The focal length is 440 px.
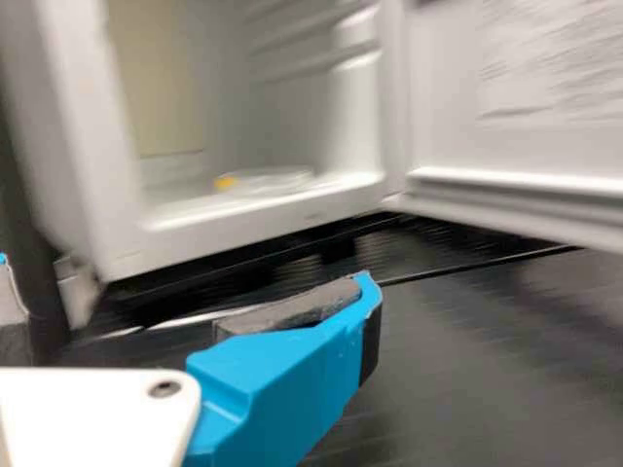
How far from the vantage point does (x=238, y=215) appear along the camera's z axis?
38.5 centimetres

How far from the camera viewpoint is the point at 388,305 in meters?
0.337

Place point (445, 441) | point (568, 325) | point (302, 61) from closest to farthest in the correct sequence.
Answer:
point (445, 441) → point (568, 325) → point (302, 61)

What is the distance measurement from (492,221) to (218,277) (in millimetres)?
240

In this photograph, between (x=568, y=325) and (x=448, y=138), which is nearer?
(x=568, y=325)

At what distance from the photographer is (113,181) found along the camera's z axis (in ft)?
1.020

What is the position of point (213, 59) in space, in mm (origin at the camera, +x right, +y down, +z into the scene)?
(-137, -249, 645)

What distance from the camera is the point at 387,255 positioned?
1.475 feet

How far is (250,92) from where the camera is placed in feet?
2.225

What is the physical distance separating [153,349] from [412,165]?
0.995ft

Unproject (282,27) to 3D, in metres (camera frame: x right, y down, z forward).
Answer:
(-0.033, -0.269, 0.585)

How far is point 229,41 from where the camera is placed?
0.651 m

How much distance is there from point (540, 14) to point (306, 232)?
0.862 feet

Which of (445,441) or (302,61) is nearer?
(445,441)

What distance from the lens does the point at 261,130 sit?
0.680 meters

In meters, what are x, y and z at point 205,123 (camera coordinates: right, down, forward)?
(-0.151, -0.159, 0.654)

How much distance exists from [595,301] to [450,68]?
0.224m

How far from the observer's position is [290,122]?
24.22 inches

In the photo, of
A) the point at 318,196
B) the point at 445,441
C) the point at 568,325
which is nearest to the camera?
the point at 445,441

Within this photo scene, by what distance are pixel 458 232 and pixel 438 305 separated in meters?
0.192

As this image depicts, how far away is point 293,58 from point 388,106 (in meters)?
0.179

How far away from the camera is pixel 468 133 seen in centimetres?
38.7

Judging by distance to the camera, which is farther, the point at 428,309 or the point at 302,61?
the point at 302,61
